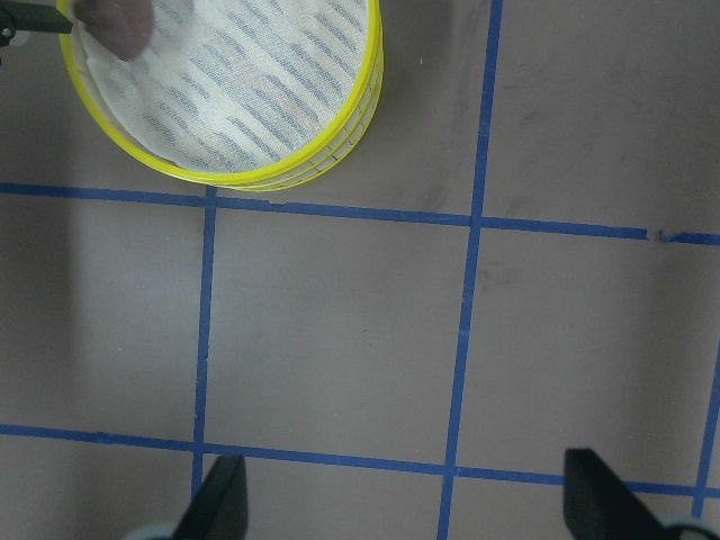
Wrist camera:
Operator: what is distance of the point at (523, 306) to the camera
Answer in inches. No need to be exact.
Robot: 19
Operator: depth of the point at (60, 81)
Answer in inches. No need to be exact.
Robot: 19
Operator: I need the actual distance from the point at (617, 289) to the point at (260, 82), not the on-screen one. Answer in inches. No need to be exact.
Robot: 14
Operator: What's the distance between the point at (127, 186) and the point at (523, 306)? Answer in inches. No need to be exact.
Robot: 15
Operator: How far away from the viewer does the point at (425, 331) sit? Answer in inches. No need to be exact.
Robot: 19
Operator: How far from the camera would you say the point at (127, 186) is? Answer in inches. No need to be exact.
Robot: 19
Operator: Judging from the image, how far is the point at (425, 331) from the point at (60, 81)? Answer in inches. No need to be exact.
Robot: 16
